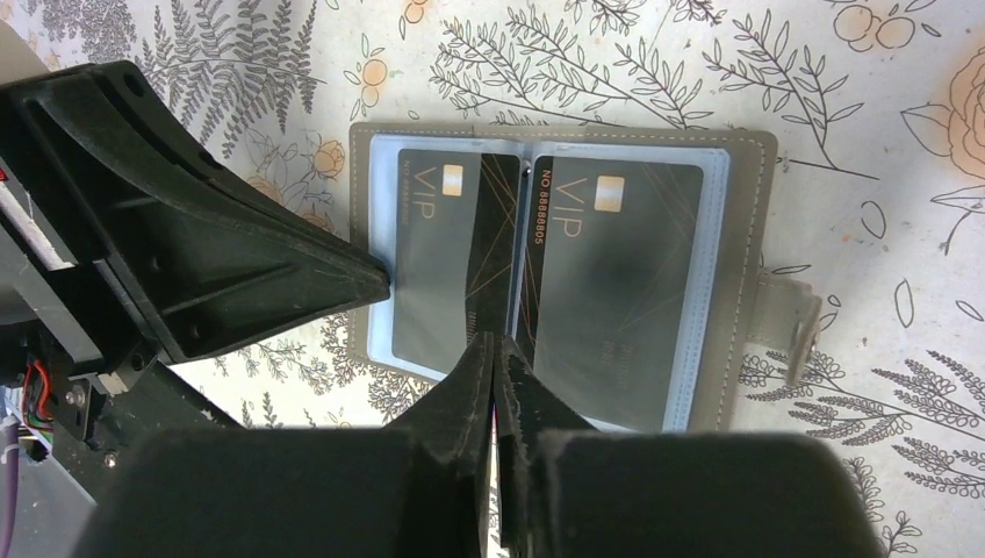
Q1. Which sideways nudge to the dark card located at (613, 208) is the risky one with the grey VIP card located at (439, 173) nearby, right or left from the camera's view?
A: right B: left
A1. B: left

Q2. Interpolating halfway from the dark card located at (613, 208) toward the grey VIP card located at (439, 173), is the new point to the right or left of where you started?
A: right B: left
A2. B: left

